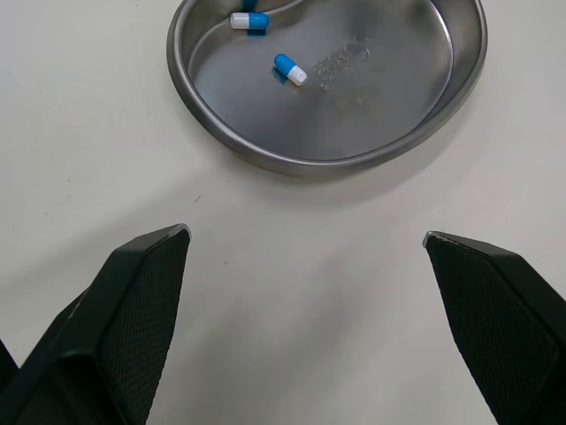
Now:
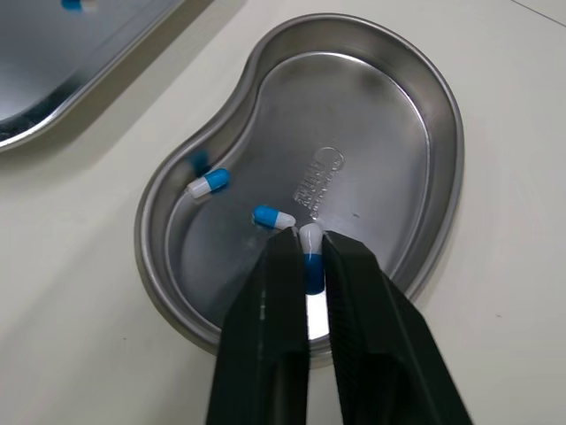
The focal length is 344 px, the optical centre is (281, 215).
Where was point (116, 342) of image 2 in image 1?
[127, 107]
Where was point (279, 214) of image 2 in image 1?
[295, 67]
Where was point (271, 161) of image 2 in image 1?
[306, 33]
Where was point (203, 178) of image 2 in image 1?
[247, 14]
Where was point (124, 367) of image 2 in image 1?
[126, 126]
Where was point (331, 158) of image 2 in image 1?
[358, 51]
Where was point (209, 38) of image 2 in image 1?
out of view
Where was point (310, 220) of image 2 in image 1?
[320, 90]
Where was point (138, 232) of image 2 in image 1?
[177, 21]
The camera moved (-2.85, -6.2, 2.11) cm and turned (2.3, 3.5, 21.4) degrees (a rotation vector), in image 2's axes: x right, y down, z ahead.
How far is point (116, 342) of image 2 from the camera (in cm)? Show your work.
Same point in image 1: (127, 107)
Lens distortion: small
With the camera's turn undone = (127, 107) rotated by (-2.3, -3.5, -21.4) degrees = (76, 187)
Shift in y = 187 - 342 = -155 px
Pixels from centre = 187 - 215 = -28 px
Depth = (focal length × move down - pixels from centre × move ahead) / shift = (344 × (-6.2) - (-28) × 2.11) / (-155) = (-2132.8 - (-59.08)) / (-155) = -2073.72 / (-155) = 13.4 cm
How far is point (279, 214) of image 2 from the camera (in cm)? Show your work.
Same point in image 1: (295, 67)
Lens distortion: small
With the camera's turn undone = (295, 67) rotated by (-2.3, -3.5, -21.4) degrees = (223, 91)
Shift in y = 91 - 214 = -123 px
Pixels from centre = 91 - 215 = -124 px
Depth = (focal length × move down - pixels from centre × move ahead) / shift = (344 × (-6.2) - (-124) × 2.11) / (-123) = (-2132.8 - (-261.64)) / (-123) = -1871.16 / (-123) = 15.2 cm
